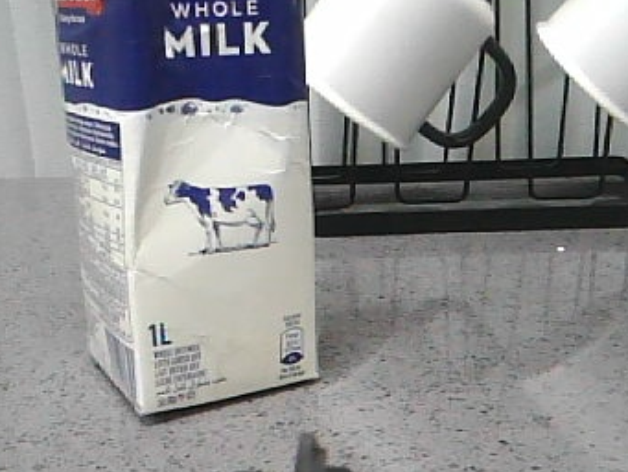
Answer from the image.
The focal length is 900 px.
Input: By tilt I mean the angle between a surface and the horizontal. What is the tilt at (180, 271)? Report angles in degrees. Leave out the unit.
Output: 90
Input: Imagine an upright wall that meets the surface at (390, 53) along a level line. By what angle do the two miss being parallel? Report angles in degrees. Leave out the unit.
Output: 3
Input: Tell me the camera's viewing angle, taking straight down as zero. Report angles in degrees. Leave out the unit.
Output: 73
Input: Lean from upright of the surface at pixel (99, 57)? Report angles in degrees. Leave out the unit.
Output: 2
